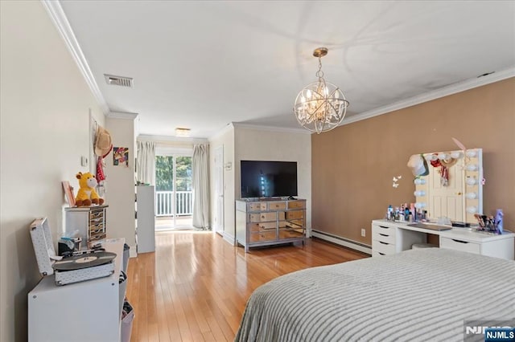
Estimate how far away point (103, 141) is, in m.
3.023
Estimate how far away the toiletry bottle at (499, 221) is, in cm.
251.0
